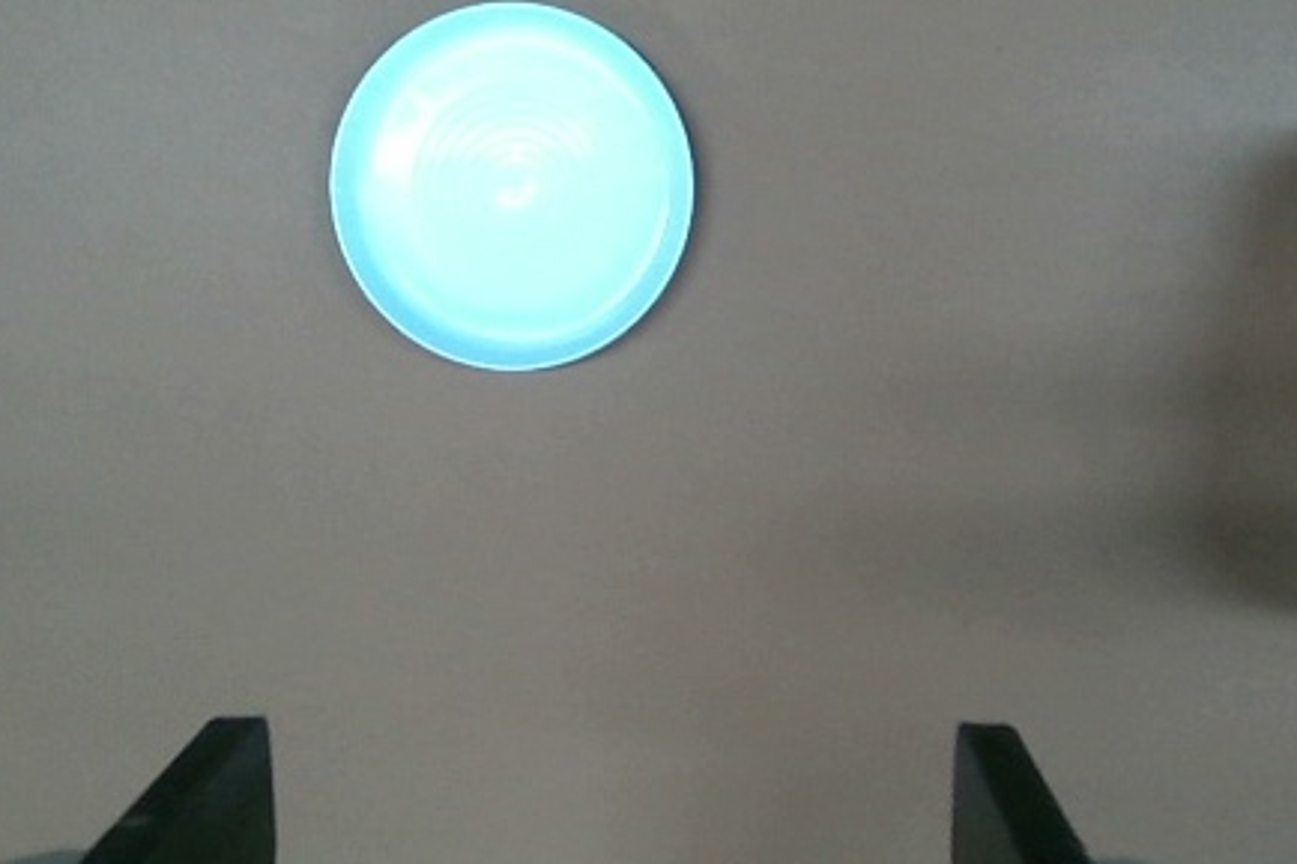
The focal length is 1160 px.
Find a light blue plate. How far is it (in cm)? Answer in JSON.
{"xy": [512, 171], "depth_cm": 59.9}
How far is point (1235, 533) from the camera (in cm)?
61.3
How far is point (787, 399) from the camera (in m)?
0.613
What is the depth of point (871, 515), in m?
0.618
